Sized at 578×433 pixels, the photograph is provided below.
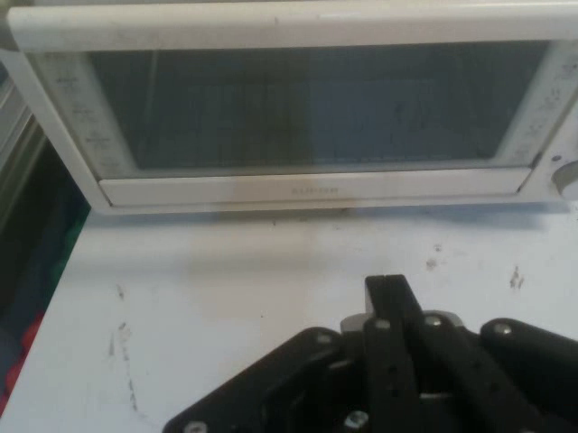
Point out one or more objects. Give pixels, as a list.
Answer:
- door glass [306,108]

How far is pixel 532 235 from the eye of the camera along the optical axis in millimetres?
539

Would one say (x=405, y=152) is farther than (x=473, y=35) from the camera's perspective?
Yes

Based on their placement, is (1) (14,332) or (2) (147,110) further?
(1) (14,332)

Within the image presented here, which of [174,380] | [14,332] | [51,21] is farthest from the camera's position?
[14,332]

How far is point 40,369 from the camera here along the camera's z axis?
474 mm

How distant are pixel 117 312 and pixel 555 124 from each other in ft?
1.343

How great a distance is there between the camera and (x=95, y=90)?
0.397 metres

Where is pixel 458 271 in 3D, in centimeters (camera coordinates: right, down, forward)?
(15.9, 5.2, 51.9)

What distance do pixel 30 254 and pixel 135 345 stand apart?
0.946 feet

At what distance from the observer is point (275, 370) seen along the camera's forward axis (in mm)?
120

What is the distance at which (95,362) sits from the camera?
0.477 metres

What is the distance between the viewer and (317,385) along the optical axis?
0.126 meters

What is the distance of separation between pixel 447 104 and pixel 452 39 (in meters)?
0.139

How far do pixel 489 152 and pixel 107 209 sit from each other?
357 mm

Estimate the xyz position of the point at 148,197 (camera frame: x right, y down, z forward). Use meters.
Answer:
(-0.132, -0.018, 0.511)

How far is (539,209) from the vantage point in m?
0.556

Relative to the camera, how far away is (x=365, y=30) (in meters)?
0.294
